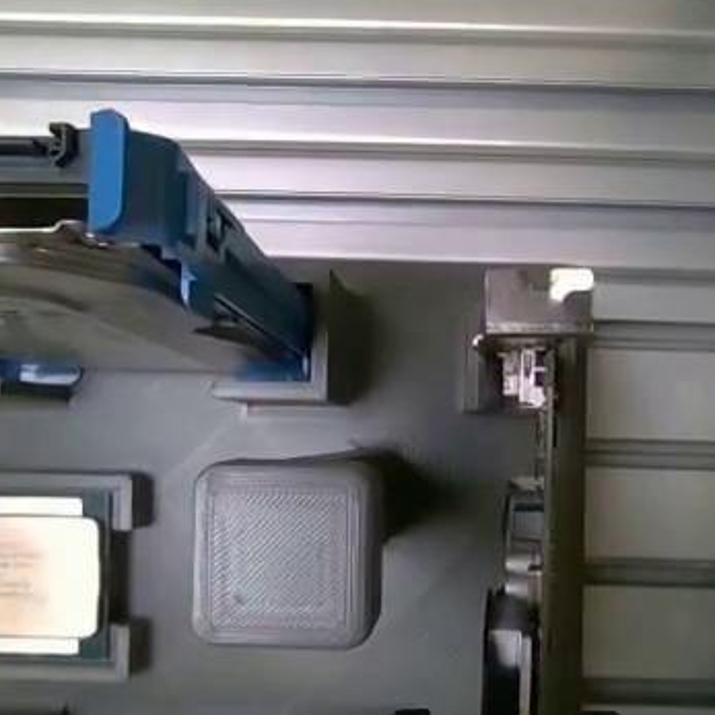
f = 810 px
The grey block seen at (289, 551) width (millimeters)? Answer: Around 29 millimeters.
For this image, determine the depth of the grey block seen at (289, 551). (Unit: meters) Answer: Around 0.124 meters.
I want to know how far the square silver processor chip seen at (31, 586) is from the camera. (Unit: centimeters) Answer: Around 25.0 centimeters.
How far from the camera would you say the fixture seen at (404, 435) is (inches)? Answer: Around 10.5 inches.
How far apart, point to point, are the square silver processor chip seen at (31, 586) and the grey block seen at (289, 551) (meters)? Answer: Around 0.166 meters.
